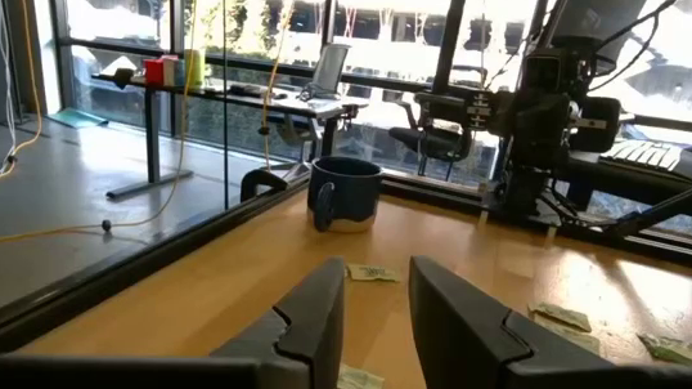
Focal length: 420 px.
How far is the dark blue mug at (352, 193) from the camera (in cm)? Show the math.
True size ~ 9.9 cm
Opposite edges: (309, 193), (378, 193)
Apparent size = 378 - 309 = 69 px
Distance = focal length * true size / apparent size = 420 * 9.9 / 69 = 60.3 cm
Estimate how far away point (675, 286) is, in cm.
56.1
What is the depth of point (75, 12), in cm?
411.5
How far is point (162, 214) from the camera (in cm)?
272.7
